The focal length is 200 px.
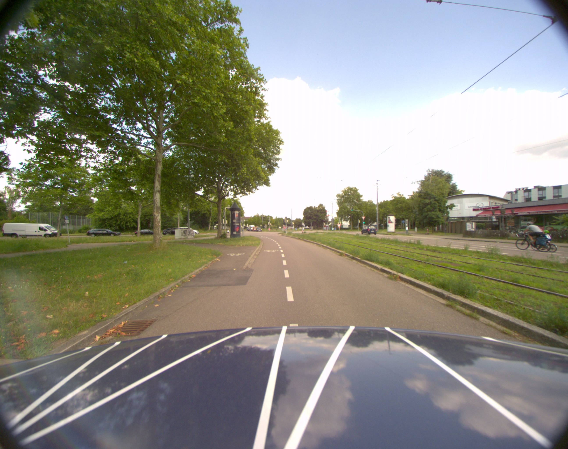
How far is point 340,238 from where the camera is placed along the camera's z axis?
25194mm

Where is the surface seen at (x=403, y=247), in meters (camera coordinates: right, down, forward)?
(8.63, 1.53, 14.54)

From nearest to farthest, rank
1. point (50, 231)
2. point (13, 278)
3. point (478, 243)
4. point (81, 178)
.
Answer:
point (13, 278) < point (478, 243) < point (81, 178) < point (50, 231)

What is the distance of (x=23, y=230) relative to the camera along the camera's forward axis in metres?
32.8

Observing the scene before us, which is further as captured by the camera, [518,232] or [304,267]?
[518,232]

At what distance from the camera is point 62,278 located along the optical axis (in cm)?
574

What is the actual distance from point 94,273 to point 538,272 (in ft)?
47.9

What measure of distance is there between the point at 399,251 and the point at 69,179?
4206 cm

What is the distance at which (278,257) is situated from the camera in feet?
34.9

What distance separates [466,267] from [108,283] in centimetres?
1189

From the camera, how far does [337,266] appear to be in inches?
315

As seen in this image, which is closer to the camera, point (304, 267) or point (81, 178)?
point (304, 267)

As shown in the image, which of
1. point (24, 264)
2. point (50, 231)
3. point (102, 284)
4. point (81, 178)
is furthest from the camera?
point (50, 231)

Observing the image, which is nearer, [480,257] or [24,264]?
[24,264]

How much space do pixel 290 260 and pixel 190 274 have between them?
4594 mm

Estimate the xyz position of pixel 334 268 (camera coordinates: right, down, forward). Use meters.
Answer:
(1.87, 1.58, 7.58)

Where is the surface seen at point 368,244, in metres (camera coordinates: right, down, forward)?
(6.89, 1.50, 16.45)

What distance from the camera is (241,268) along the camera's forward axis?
7902 mm

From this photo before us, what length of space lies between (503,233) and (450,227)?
2035 cm

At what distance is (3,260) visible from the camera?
9.20m

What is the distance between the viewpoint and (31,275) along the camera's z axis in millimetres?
6044

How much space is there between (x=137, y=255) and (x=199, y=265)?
14.3 feet

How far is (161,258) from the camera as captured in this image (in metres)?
8.88
